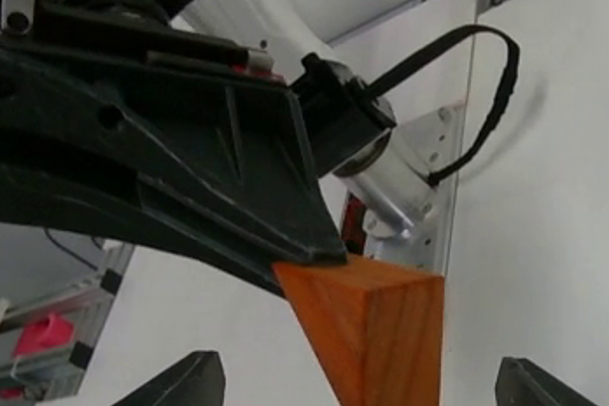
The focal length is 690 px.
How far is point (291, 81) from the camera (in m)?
0.52
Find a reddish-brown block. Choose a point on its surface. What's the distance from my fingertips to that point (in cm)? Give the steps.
Where the fingertips would meet: at (353, 376), depth ≈ 14.9 cm
Reddish-brown block: at (371, 315), depth ≈ 17.1 cm
Forward = object depth − fingertip depth = 17.1 − 14.9 = 2.2 cm
Right of the fingertips ≈ 0.4 cm
Down from the fingertips ≈ -1.2 cm
Total distance = √(forward² + right² + down²) = √(2.2² + 0.4² + (-1.2)²) = 2.5 cm
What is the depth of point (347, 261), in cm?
19.9
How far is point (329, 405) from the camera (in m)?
0.56
